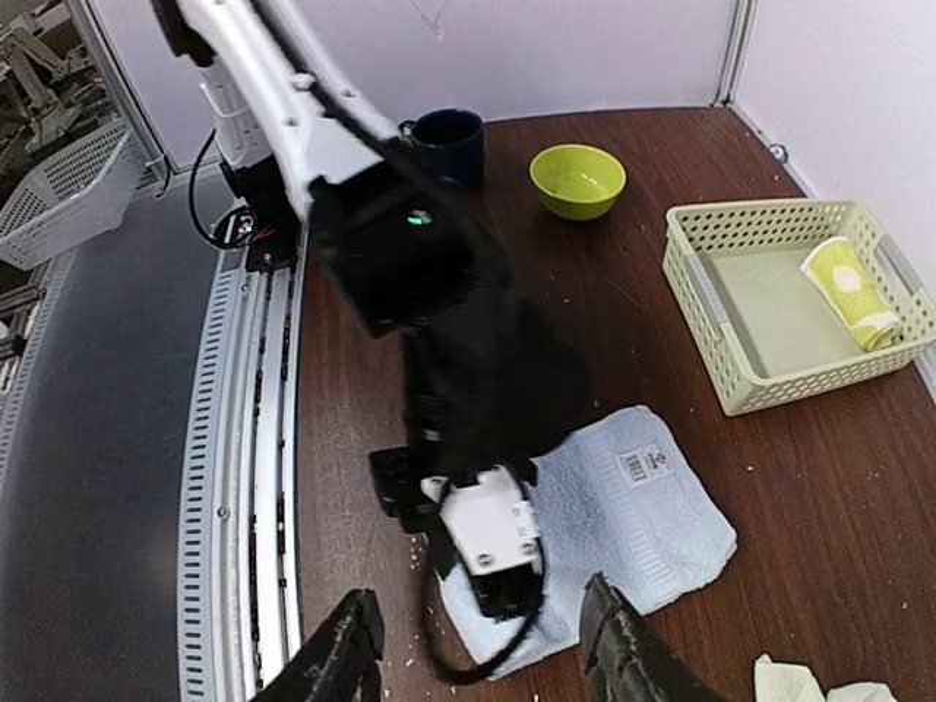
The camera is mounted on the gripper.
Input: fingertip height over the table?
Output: 30.4 centimeters
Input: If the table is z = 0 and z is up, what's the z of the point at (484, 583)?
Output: 14.4 centimeters
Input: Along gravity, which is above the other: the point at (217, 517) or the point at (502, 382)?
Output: the point at (502, 382)
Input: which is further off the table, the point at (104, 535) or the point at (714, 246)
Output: the point at (714, 246)
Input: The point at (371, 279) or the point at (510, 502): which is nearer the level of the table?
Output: the point at (510, 502)
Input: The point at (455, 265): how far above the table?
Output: 21.6 centimeters
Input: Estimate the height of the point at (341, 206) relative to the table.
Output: 26.0 centimeters
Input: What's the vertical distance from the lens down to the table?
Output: 41.1 centimeters
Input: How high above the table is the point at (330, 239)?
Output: 25.1 centimeters
